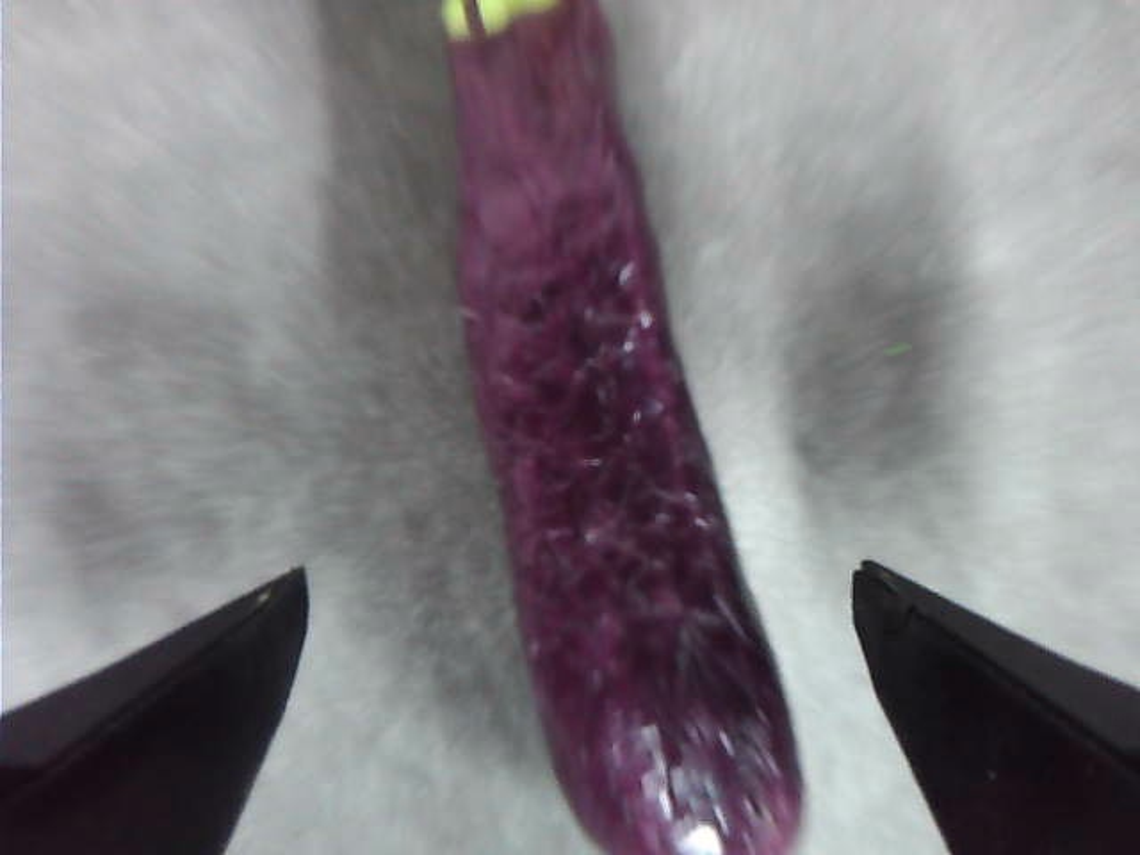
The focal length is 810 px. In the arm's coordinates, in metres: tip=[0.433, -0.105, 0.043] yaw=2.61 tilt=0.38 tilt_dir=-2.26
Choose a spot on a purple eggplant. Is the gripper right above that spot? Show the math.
Purple eggplant: pixel (663, 711)
Where the gripper would land: (582, 591)
Offset right in the image ≈ 0.012 m
Offset up in the image ≈ -0.017 m
Image right, in the arm's axes = (cos(yaw), sin(yaw)) = (cos(2.61), sin(2.61)) = (-0.862, 0.507)
Image up, in the arm's axes = (-sin(yaw), cos(yaw)) = (-0.507, -0.862)
Move = offset right × image right + offset up × image up = 0.012 × (-0.862, 0.507) + (-0.017) × (-0.507, -0.862) = (-0.002, 0.021) m
New position = tip + move = (0.433, -0.105) + (-0.002, 0.021) = (0.431, -0.084) m
Distance to move = √((-0.002)² + 0.021²) = 0.021 m
Lined up (within 0.02 m)? 0.021 ≥ 0.02, so no
